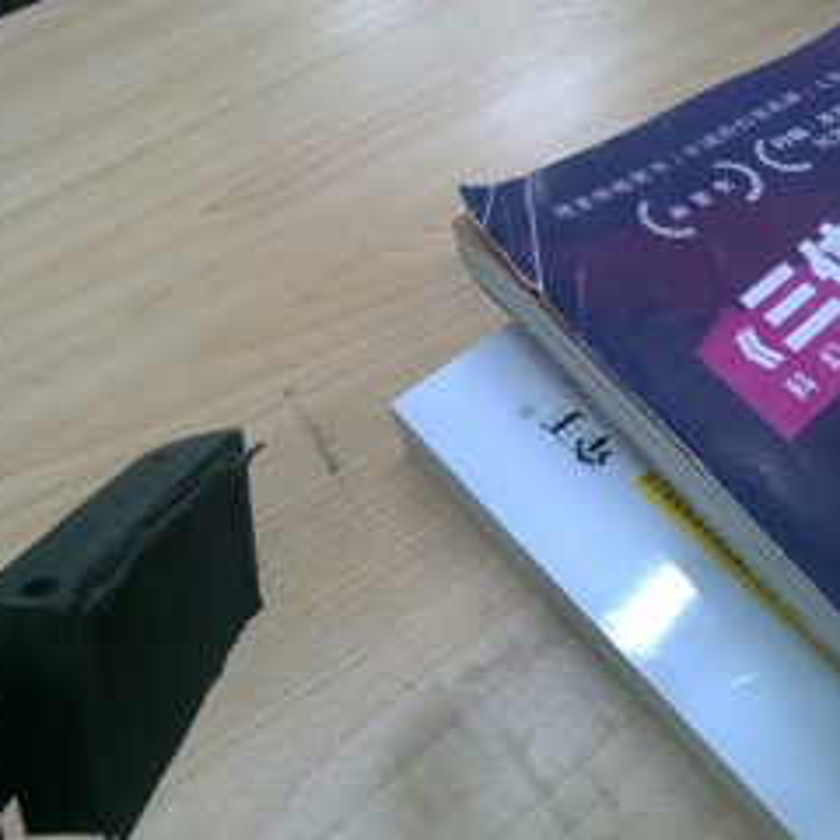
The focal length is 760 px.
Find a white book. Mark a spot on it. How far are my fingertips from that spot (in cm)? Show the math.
Where the fingertips would meet: at (561, 471), depth: about 11.4 cm
White book: at (628, 579), depth: about 13.4 cm
Forward = object depth - fingertip depth = 13.4 - 11.4 = 2.0 cm
Right of the fingertips: about 1.4 cm
Down from the fingertips: about 2.1 cm
Distance = sqrt(forward^2 + right^2 + down^2) = sqrt(2.0^2 + 1.4^2 + 2.1^2) = 3.2 cm
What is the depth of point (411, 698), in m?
0.145
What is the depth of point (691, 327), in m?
0.142
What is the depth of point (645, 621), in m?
0.130
